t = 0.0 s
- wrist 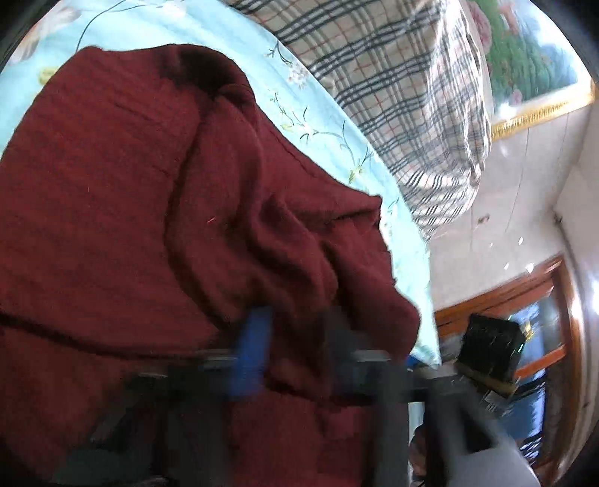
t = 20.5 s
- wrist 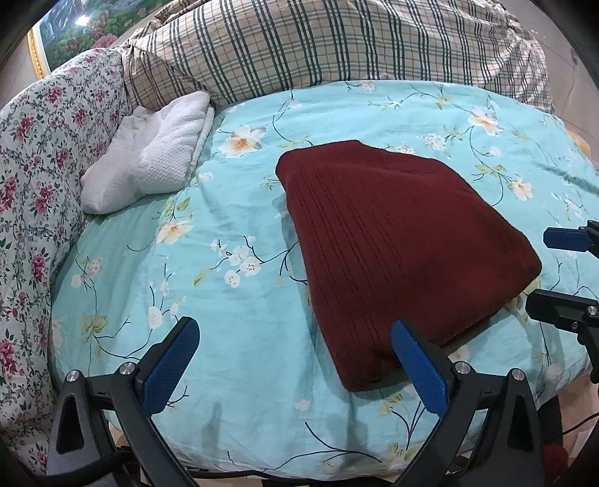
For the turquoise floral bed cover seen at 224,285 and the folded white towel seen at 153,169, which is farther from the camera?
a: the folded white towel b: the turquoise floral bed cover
a
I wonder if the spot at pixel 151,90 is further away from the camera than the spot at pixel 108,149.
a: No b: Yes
b
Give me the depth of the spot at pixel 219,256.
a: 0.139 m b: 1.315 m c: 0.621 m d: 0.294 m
d
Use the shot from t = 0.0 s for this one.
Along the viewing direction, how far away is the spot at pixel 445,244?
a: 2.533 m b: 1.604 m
b
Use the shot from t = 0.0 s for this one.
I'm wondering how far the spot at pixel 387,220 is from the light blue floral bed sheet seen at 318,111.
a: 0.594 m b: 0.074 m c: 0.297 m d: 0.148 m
c
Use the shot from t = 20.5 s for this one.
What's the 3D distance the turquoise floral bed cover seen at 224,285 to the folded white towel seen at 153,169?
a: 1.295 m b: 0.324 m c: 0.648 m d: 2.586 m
b
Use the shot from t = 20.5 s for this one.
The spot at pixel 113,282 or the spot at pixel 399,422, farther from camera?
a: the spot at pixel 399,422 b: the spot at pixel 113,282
b
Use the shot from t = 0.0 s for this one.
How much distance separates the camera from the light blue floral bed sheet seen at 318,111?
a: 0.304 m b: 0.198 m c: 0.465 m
a
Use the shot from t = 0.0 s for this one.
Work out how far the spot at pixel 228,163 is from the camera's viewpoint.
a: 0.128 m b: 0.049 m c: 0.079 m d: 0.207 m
a
